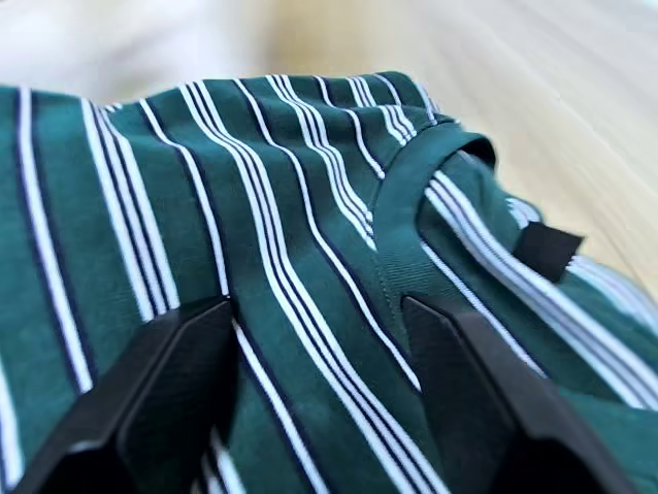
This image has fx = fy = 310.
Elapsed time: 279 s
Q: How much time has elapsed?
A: 279 s
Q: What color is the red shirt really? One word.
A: Green
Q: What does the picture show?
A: A green striped shirt lies bunched up on a pale wood-look surface, with two dark gripper fingers in front of it.
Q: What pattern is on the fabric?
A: White and navy stripes
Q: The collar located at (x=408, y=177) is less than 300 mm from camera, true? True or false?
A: True.
